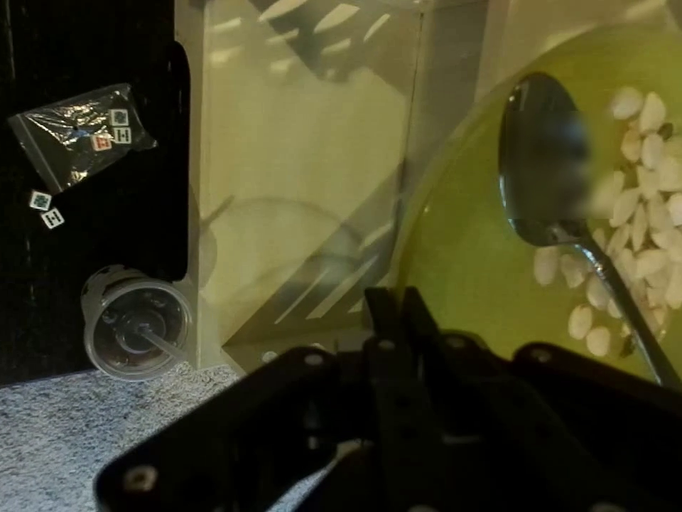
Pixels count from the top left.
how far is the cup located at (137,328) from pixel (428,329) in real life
35.0 centimetres
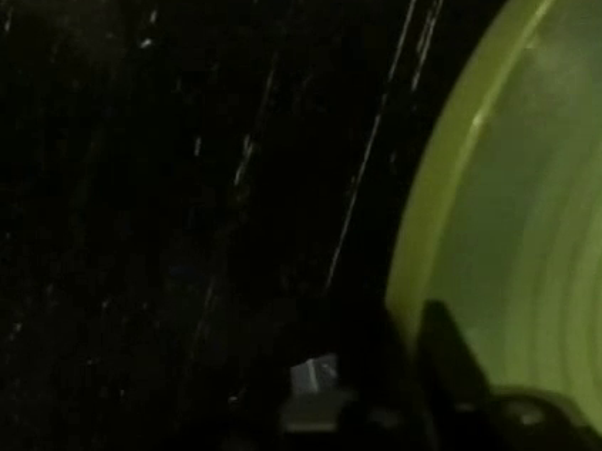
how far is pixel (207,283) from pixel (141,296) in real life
2.8 centimetres
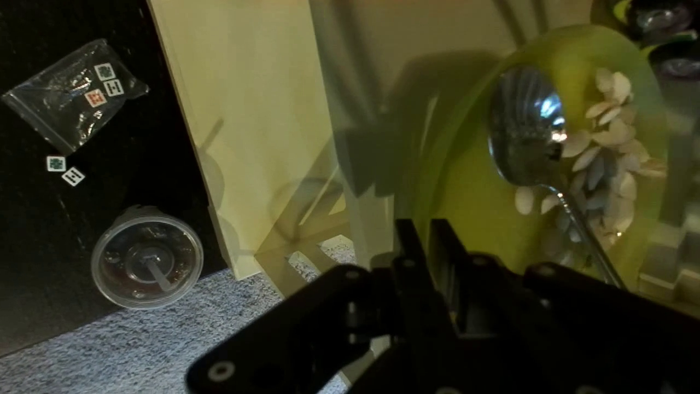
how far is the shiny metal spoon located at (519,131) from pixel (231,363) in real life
17.0 centimetres
